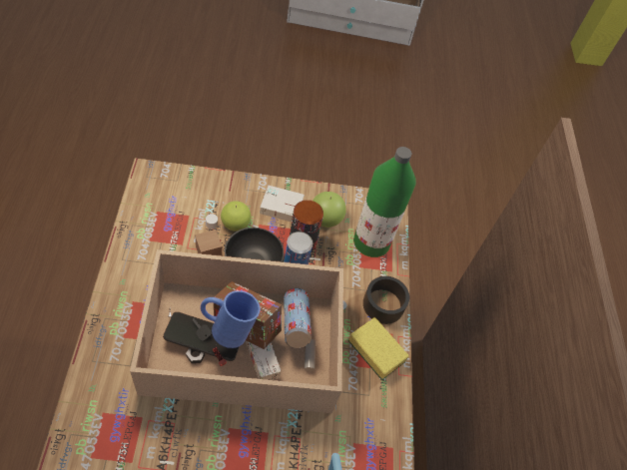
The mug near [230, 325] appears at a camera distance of 3.7 ft.
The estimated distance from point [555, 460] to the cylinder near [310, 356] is 1.6 ft.
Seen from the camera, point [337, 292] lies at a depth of 4.1 ft.
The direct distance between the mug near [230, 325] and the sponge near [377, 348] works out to 1.1 ft.
